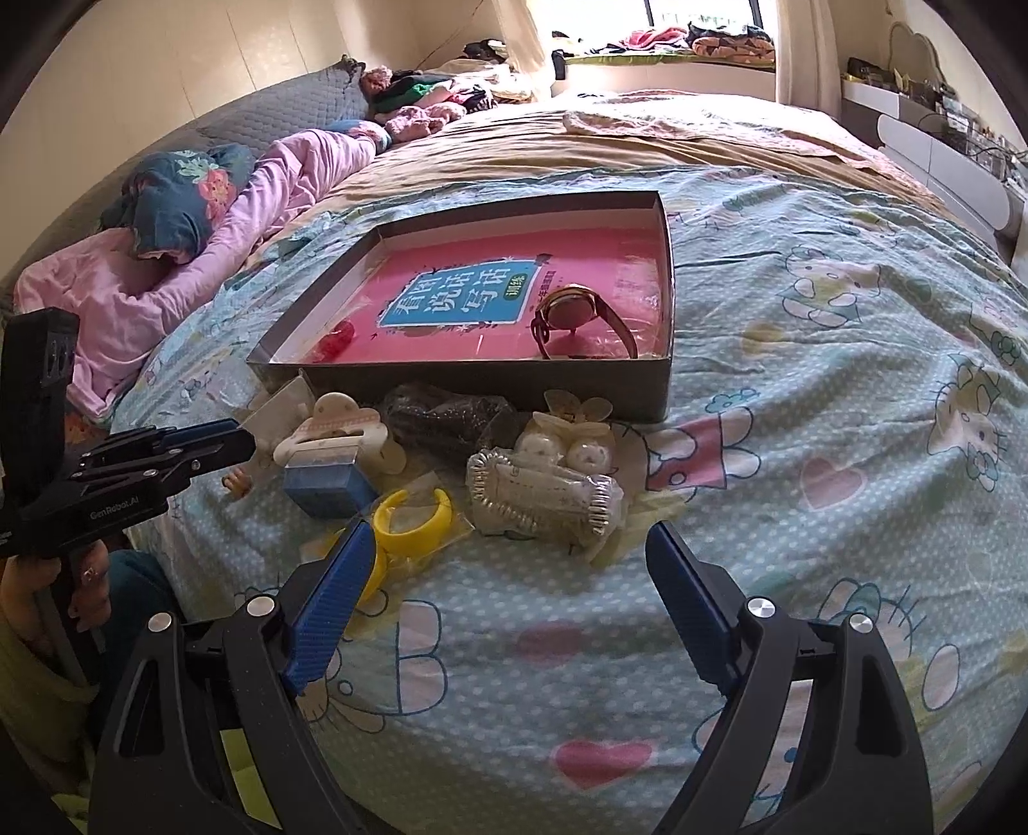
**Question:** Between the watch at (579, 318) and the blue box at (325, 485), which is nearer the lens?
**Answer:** blue box

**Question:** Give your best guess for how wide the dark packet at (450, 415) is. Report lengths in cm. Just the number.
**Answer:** 3.2

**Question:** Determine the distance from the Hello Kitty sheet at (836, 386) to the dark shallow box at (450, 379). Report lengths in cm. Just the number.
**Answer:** 21.1

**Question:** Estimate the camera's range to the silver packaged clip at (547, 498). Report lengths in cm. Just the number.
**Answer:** 15.3

